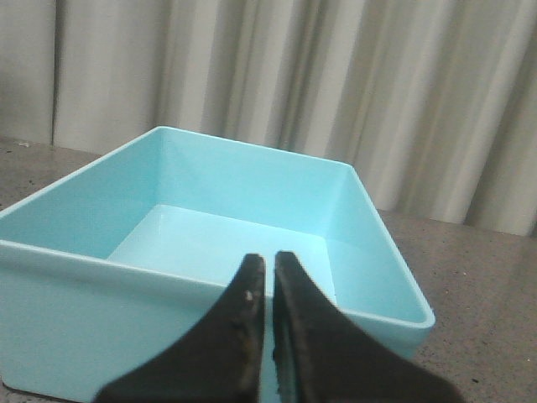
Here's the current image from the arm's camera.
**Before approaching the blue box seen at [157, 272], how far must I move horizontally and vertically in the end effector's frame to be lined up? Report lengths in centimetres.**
The alignment correction needed for the blue box seen at [157, 272] in the gripper's frame is 5.5 cm to the left and 4.3 cm down.

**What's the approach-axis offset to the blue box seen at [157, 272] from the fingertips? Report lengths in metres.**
Counting only the direction the gripper points, the blue box seen at [157, 272] is ahead of the jaw tips by 0.084 m.

